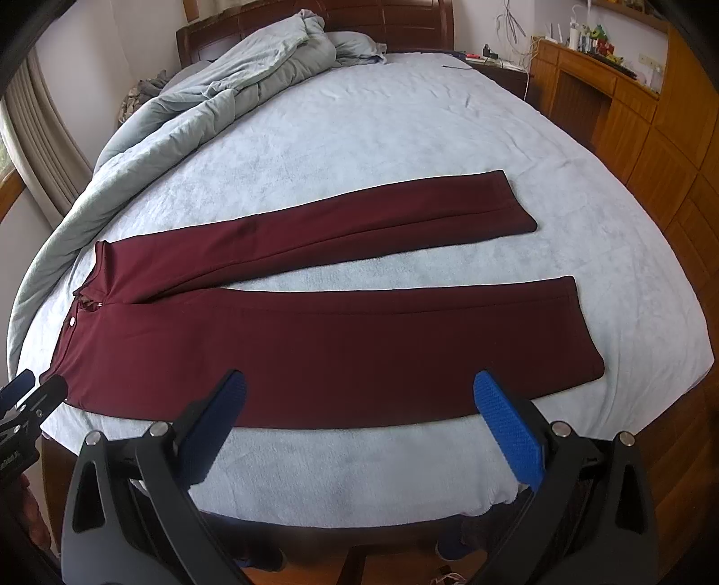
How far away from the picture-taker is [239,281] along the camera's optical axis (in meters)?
0.32

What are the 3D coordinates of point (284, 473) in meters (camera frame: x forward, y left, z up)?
(0.206, 0.069, -0.159)

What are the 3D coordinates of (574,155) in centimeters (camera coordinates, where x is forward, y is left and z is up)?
(41.5, -47.3, 31.3)

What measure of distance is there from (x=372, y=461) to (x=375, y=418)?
3.9 cm

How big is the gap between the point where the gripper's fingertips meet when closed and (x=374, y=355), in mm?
122

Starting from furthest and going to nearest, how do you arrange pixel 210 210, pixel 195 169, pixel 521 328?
pixel 195 169, pixel 210 210, pixel 521 328

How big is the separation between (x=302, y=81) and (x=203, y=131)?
496 millimetres

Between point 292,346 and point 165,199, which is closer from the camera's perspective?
point 292,346

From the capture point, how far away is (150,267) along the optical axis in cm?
35.8

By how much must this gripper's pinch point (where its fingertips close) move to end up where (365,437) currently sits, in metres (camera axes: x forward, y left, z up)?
(0.087, -0.002, -0.084)

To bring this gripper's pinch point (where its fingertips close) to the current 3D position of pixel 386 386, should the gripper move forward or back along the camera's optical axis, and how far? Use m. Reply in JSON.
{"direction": "forward", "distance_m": 0.104}

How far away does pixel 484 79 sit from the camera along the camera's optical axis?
0.77 m

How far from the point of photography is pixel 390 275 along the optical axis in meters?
0.30

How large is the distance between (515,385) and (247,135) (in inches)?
32.48

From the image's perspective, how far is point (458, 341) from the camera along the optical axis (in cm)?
24.5

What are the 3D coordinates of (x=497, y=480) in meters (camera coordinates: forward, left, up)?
(0.178, -0.117, -0.158)

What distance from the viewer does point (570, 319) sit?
23.3 cm

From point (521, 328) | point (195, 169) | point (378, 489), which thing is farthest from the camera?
point (195, 169)

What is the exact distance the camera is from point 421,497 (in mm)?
184

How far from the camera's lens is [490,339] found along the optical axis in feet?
0.79

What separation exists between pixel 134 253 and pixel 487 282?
0.57m

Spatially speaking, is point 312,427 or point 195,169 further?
point 195,169

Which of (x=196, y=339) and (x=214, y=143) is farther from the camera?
(x=214, y=143)

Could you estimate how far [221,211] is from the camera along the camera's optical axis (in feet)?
1.45

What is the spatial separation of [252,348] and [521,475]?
261 mm

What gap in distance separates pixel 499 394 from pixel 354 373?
16.9 centimetres

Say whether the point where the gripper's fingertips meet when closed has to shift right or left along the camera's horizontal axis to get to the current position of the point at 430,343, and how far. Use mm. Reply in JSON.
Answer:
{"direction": "right", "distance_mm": 63}
